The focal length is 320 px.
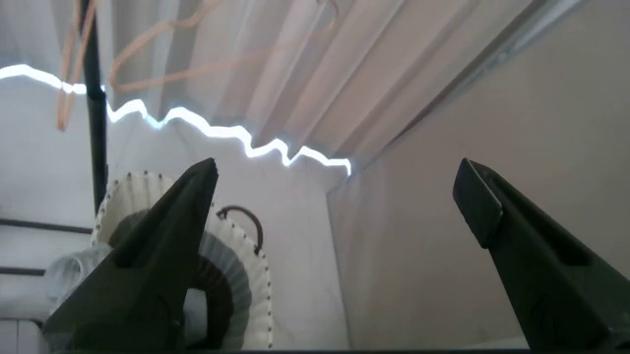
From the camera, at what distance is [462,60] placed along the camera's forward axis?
1.194 metres

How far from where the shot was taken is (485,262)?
0.896m

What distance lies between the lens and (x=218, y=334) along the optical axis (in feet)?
3.184

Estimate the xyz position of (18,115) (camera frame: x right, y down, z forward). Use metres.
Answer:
(-1.067, -0.225, 1.134)

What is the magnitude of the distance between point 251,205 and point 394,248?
626 mm

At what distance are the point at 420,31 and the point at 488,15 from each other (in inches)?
8.76

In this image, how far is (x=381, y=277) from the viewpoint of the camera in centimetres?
120.7

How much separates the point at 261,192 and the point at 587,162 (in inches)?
45.17

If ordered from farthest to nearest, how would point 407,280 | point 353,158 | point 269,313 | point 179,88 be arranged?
point 353,158
point 179,88
point 407,280
point 269,313

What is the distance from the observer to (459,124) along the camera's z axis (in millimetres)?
1097

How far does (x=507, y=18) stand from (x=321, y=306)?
126.5 cm

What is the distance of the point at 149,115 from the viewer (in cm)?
138.3

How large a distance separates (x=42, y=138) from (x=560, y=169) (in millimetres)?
1657

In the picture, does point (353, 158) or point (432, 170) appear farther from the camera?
point (353, 158)

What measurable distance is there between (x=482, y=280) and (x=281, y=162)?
1.018 metres

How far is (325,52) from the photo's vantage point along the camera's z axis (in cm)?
118.3

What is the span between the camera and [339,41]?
44.80 inches

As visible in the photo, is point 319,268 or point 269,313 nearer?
point 269,313

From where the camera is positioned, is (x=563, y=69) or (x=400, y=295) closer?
(x=563, y=69)

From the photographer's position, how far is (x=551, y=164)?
82.6 cm

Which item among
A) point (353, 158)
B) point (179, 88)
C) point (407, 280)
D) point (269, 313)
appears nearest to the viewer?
point (269, 313)

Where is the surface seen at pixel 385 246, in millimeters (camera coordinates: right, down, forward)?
(284, 268, 1236)

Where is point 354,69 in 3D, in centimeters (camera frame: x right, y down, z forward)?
(16.4, -42.1, 123.2)
